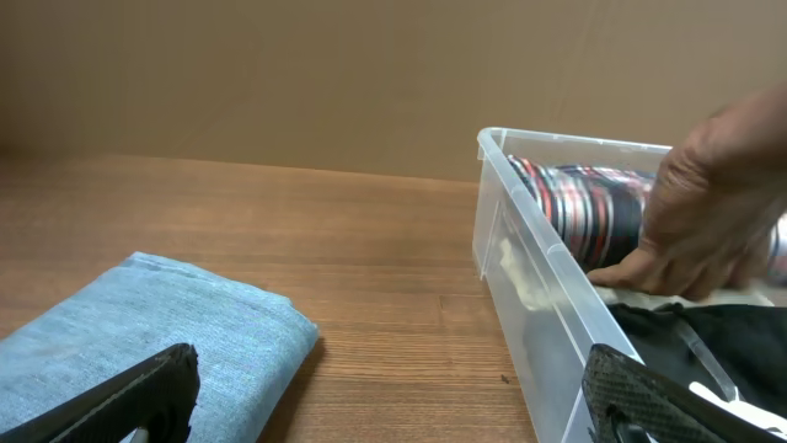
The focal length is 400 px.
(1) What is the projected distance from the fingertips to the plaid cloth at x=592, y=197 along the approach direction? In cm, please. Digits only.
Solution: 22.4
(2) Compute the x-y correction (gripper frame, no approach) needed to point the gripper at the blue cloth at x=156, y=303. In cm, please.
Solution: 16.9 left and 10.4 down
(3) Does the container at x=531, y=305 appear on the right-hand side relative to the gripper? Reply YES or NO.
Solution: YES
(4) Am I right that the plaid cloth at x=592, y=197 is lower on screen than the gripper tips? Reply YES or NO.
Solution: NO
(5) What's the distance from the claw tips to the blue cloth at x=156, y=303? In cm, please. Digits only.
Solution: 25.4
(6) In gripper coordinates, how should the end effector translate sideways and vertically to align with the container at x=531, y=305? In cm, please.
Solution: 9.5 right and 10.0 down
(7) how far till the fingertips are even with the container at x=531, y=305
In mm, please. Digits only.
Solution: 150
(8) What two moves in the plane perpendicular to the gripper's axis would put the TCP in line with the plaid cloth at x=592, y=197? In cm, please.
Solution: 15.8 right and 5.0 down
